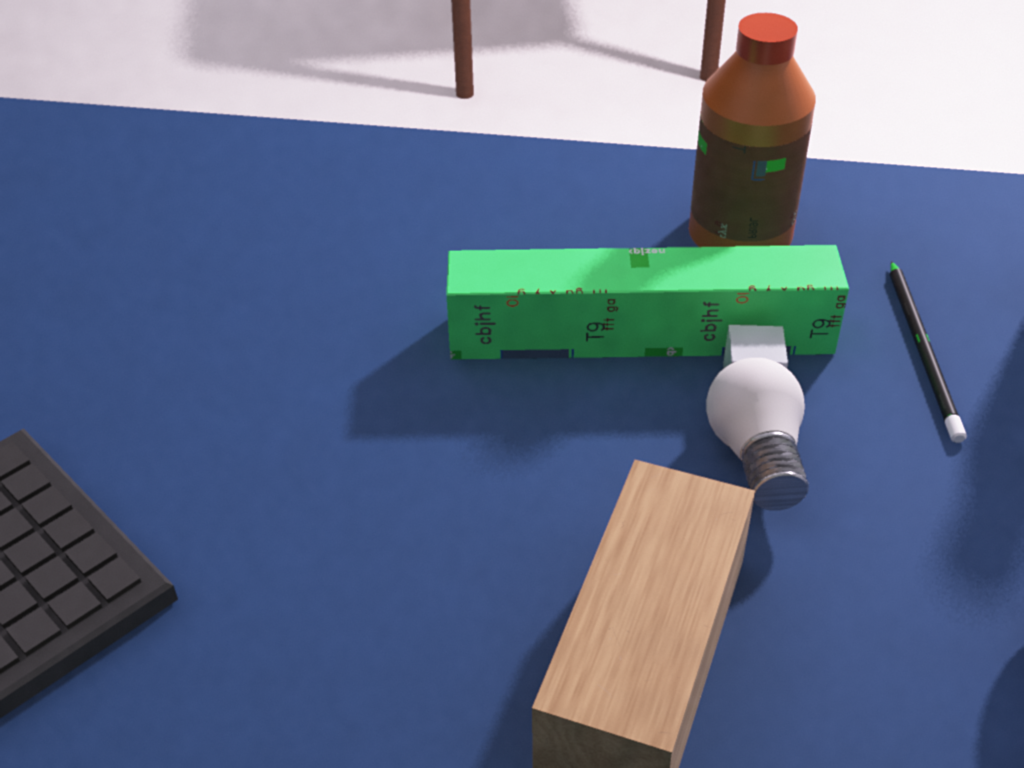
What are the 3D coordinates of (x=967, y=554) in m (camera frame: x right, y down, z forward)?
(0.202, 0.076, 0.579)

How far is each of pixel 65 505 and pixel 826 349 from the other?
1.239 ft

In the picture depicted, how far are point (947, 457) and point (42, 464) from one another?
0.425 meters

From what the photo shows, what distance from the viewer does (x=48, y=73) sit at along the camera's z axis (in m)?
2.068

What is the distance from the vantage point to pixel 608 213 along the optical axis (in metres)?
0.762

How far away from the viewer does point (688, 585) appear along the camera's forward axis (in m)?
0.509

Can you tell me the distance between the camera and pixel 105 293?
71.6cm

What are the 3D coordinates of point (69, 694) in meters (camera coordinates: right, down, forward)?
(-0.181, 0.127, 0.533)

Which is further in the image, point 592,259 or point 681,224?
point 681,224

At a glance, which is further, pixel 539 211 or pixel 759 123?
pixel 539 211

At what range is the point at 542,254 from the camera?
664 mm

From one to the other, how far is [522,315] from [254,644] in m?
0.210

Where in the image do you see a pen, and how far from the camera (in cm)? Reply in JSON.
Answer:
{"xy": [927, 356], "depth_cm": 66.1}

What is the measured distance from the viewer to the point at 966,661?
1.768 ft

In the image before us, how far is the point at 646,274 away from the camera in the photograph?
2.136 feet

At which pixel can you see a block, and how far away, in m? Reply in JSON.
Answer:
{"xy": [644, 625], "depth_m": 0.496}

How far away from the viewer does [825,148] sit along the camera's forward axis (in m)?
1.888

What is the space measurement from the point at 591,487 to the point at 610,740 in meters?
0.163

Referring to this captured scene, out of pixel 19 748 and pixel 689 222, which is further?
pixel 689 222
